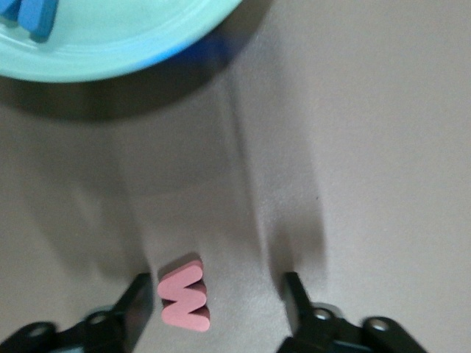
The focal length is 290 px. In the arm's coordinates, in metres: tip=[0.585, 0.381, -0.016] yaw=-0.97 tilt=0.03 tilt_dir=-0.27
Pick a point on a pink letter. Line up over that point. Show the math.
Pink letter: pixel (185, 298)
Where the gripper would land: (218, 281)
Error right in the picture ≈ -0.016 m
Error up in the picture ≈ 0.000 m
Picture right, in the arm's axes = (cos(yaw), sin(yaw)) = (cos(-0.97), sin(-0.97)) = (0.565, -0.825)
Picture up, in the arm's axes = (-sin(yaw), cos(yaw)) = (0.825, 0.565)
Move = error right × picture right + error up × picture up = -0.016 × (0.565, -0.825) + 0.000 × (0.825, 0.565) = (-0.009, 0.013) m
Goal = tip + move = (0.585, 0.381) + (-0.009, 0.013) = (0.576, 0.394) m
Length of the move = √((-0.009)² + 0.013²) = 0.016 m
Already lined up (within 0.02 m)? 0.016 < 0.02, so yes
